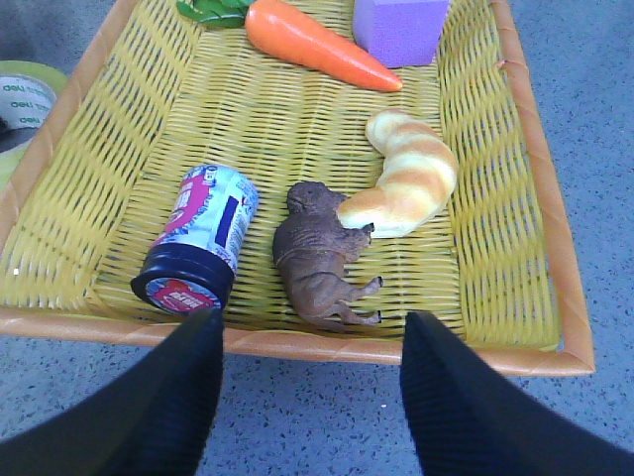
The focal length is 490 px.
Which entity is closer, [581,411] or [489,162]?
[581,411]

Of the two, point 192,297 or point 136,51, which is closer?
point 192,297

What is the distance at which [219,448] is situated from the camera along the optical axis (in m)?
0.26

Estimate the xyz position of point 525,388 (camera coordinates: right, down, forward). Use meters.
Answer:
(0.123, 0.094, 0.285)

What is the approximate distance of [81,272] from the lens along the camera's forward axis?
27.2 cm

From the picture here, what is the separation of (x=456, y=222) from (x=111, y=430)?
0.953ft

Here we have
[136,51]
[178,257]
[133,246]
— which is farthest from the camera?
[136,51]

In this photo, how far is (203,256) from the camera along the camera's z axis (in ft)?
0.81

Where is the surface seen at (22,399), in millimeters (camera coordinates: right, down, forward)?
(-154, 91, 261)

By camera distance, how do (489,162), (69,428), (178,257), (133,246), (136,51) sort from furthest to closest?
(136,51), (489,162), (133,246), (178,257), (69,428)

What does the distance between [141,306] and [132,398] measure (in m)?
0.22

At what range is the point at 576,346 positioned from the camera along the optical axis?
0.22m

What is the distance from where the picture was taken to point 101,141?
0.987ft

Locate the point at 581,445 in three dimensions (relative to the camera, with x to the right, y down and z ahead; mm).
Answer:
(35, 29, 65)

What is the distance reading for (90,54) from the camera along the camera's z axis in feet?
0.99

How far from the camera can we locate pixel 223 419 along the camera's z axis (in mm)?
264

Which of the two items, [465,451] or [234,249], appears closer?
[465,451]

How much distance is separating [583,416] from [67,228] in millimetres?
305

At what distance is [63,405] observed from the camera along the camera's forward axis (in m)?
0.26

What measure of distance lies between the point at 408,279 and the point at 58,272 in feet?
0.65

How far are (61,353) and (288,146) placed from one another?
20.0 cm

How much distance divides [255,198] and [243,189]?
0.01m

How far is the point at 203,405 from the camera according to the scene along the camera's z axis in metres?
0.10
